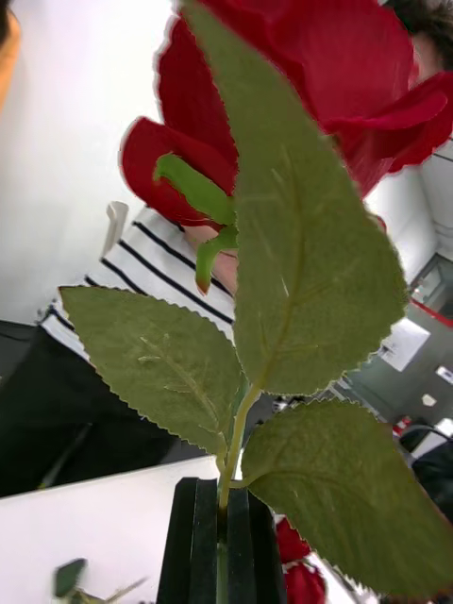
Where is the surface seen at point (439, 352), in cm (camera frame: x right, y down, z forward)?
(277.7, 64.9, 474.6)

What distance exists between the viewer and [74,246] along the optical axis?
1947 millimetres

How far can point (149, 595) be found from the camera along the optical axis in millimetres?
466

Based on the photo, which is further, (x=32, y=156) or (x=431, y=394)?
(x=431, y=394)

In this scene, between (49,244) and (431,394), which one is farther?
(431,394)

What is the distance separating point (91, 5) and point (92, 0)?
0.02 m

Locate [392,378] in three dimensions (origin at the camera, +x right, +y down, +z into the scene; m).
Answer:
(2.204, 1.008, 4.841)

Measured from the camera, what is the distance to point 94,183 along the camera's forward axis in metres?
1.78

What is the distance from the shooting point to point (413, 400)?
4.72 meters

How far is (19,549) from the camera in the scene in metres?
0.42

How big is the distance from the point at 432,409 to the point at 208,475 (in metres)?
4.82

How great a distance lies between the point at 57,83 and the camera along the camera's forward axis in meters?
1.43

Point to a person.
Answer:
(159, 265)

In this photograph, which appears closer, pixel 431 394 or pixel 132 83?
pixel 132 83

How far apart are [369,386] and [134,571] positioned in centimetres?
493.5

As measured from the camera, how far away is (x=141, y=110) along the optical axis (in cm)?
170.1

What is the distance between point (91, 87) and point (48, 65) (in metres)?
0.18

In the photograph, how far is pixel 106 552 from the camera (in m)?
0.48
